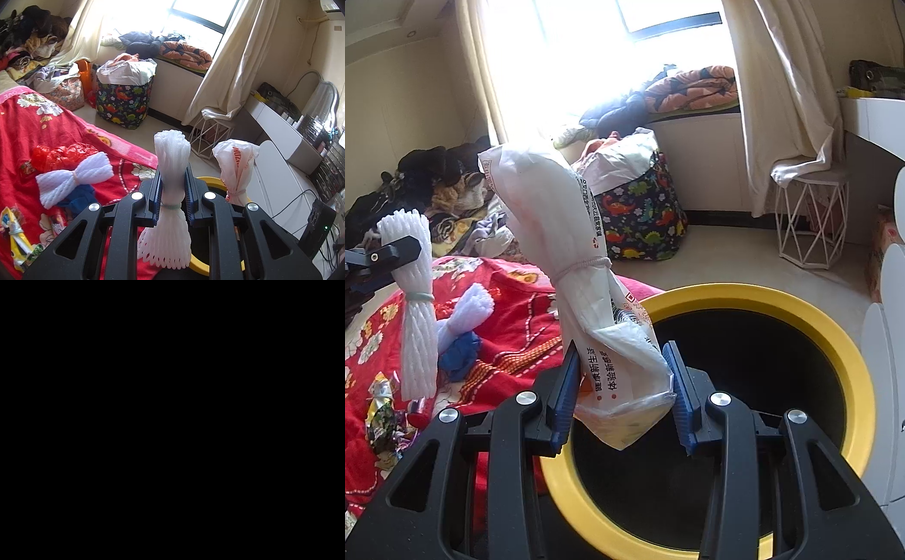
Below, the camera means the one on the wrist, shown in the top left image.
Please identify which of the blue scrap at (80, 198) and the white dresser at (281, 137) is nearest the camera.
(a) the blue scrap
(b) the white dresser
a
What's the depth to the spot at pixel (166, 99)?
(a) 413 cm
(b) 146 cm
(c) 206 cm
(d) 292 cm
b
For this image, determine the depth of the red plastic bag at (60, 155).
(a) 20 cm
(b) 11 cm
(c) 39 cm
a
